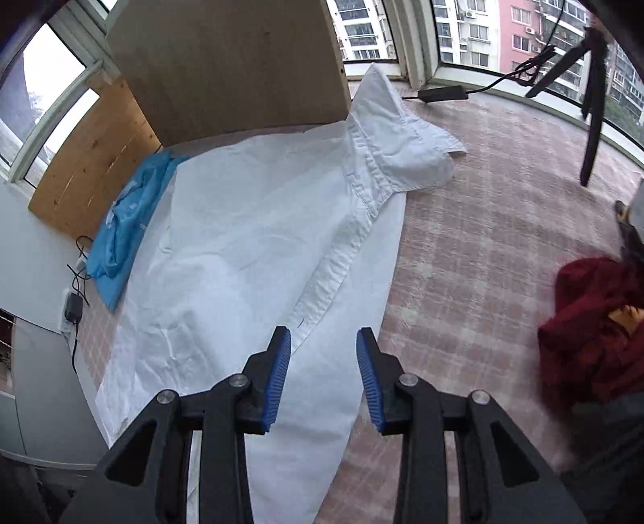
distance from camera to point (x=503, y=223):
7 in
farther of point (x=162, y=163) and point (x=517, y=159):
point (x=162, y=163)
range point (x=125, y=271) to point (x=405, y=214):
17 in
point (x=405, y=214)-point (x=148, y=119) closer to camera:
point (x=405, y=214)
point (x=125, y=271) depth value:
13 in
